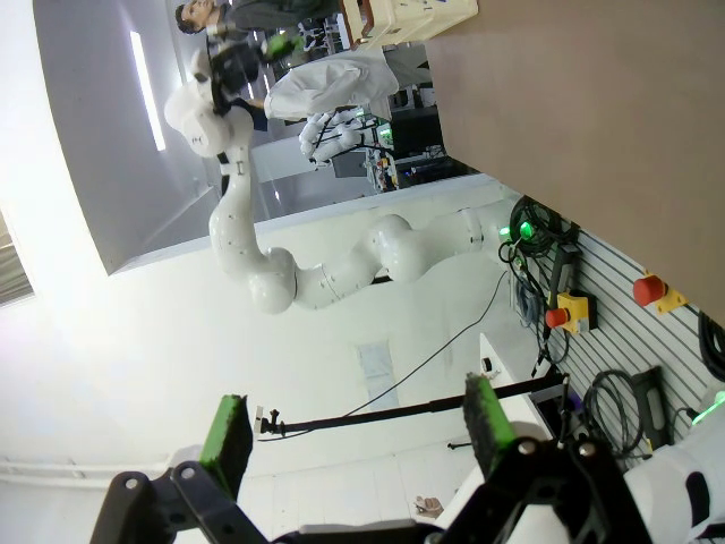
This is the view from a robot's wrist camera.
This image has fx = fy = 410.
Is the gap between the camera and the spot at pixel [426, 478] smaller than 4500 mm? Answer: Yep
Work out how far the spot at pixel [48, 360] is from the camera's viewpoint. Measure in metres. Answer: 2.191 m
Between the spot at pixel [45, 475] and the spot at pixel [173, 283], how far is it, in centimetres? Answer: 287.3 cm
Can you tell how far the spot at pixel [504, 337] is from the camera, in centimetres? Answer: 129.9 cm
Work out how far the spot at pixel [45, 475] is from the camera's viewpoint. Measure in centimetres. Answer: 272.9 cm
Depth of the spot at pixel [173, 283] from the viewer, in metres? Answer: 2.027 m
